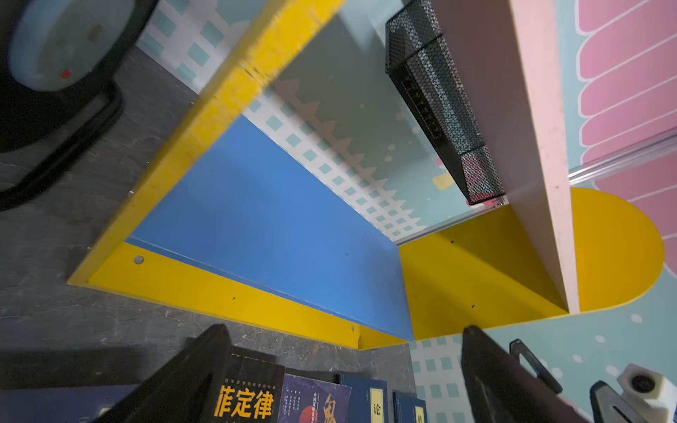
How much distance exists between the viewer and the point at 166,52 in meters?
0.446

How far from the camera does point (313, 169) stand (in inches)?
26.74

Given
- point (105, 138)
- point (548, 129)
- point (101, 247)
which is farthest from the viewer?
point (105, 138)

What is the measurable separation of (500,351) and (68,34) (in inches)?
12.31

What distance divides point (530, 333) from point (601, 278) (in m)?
0.358

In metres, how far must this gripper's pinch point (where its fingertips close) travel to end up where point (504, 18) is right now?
0.139

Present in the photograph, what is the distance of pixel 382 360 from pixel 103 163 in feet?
2.173

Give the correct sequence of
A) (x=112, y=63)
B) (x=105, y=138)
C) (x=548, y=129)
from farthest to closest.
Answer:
(x=105, y=138) → (x=112, y=63) → (x=548, y=129)

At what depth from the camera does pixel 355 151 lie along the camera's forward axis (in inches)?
25.12

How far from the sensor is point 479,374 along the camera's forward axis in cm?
8.1

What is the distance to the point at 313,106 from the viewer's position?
1.773ft

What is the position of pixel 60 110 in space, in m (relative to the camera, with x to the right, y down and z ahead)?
(-0.277, -0.088, 0.233)

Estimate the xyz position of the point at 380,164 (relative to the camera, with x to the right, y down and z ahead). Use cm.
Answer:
(11.4, -10.9, 67.8)

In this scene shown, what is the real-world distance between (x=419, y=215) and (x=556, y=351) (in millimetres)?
477

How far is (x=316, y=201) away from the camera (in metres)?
0.386

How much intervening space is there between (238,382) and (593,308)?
503 millimetres

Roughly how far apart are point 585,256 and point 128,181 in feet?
2.213

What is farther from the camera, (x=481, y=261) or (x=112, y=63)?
(x=481, y=261)

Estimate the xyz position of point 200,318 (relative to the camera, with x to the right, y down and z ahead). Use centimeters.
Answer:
(-19.1, 14.3, 32.0)

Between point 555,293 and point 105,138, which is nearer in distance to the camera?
point 105,138

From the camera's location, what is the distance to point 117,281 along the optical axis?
26.2 cm

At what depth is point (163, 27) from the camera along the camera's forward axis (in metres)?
0.418

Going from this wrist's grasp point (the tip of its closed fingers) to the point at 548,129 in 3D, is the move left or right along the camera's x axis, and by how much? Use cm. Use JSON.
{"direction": "right", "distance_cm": 10.7}

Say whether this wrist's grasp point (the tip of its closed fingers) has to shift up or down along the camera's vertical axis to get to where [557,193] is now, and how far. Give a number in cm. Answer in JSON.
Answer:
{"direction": "up", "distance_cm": 5.8}

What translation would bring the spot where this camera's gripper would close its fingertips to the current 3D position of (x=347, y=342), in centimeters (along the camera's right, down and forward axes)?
(1.4, 23.1, 42.2)

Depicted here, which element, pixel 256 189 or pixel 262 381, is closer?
pixel 256 189

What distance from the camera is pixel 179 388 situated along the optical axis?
0.070 m
